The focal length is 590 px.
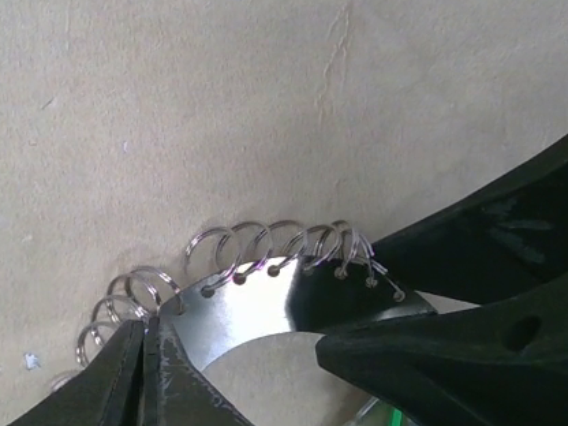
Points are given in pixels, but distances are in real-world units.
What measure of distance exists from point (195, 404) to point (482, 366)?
3.27 inches

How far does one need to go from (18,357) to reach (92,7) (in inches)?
4.74

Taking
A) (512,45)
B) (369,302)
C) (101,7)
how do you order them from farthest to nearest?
(512,45), (369,302), (101,7)

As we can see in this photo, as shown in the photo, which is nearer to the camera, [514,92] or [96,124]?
[96,124]

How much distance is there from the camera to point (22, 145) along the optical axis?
0.183 meters

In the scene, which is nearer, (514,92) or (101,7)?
(101,7)

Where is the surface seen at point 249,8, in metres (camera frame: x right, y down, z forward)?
(-0.013, -0.069, 0.202)

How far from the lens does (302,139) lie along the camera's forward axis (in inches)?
8.39

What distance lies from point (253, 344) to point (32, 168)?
0.329 feet

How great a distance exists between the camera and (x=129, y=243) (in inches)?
7.76

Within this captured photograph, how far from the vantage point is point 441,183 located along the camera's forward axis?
0.232 meters

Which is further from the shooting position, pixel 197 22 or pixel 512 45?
pixel 512 45

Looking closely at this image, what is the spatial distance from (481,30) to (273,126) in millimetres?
85

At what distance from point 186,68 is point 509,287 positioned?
12.3 centimetres

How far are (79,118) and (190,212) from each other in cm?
4.9

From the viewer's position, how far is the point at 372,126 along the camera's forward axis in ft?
0.725

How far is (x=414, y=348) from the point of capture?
152 mm

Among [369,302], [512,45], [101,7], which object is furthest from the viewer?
[512,45]

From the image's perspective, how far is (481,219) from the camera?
177mm

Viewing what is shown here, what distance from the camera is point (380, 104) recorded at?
0.221 m

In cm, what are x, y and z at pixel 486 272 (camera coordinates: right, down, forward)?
(6.0, 1.8, 19.0)

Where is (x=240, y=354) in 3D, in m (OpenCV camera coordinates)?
(-0.016, 0.052, 0.214)

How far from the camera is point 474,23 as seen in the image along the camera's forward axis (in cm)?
22.9
